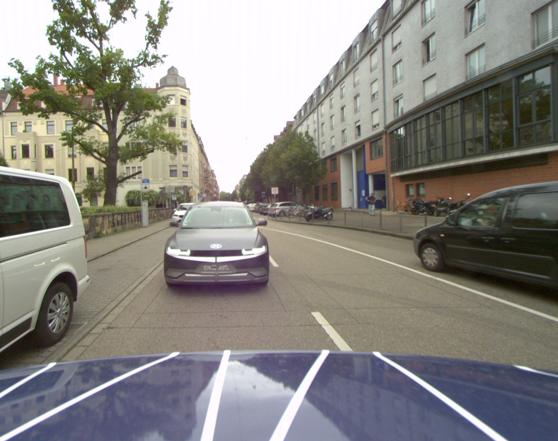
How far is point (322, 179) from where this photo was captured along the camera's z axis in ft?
124

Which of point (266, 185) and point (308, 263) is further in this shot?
point (266, 185)

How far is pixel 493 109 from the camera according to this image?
18.8 metres

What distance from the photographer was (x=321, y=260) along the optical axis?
8.87 m

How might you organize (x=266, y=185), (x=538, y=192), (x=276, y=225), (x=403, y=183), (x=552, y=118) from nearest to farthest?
(x=552, y=118) < (x=538, y=192) < (x=276, y=225) < (x=403, y=183) < (x=266, y=185)

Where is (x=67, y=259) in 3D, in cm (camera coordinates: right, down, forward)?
(-261, 49, 321)

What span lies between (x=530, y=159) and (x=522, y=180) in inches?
40.1

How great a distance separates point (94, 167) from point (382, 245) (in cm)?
4099

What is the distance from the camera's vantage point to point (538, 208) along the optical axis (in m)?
5.14

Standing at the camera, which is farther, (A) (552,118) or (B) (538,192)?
(B) (538,192)

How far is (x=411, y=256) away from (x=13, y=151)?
51846mm

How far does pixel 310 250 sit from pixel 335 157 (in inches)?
1197

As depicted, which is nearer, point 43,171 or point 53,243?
point 53,243

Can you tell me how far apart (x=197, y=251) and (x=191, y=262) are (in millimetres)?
213

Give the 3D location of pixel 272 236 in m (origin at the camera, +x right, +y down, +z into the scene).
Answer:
(-0.47, 0.76, 14.59)

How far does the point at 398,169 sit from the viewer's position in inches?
972

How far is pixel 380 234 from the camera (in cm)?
1489

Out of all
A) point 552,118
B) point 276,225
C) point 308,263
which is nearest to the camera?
point 308,263

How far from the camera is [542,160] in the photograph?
1527 centimetres

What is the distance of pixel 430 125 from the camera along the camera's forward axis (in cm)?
2054

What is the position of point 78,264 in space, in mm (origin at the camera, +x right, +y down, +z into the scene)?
(-2660, 599, 3477)

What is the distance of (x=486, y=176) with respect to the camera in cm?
1803

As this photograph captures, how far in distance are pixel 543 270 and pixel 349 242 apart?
793 cm
